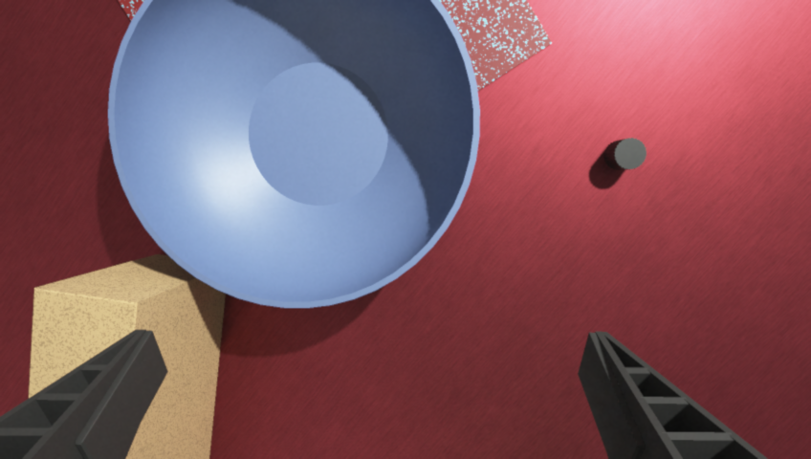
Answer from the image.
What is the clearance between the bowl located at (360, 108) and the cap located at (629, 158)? 4.3 in
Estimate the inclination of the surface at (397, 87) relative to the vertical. 60 deg
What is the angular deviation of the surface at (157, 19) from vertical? 8 deg
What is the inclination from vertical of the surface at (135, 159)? 9 deg
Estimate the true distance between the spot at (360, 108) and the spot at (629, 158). 7.8 in
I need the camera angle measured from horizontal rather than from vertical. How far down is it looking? 84 deg
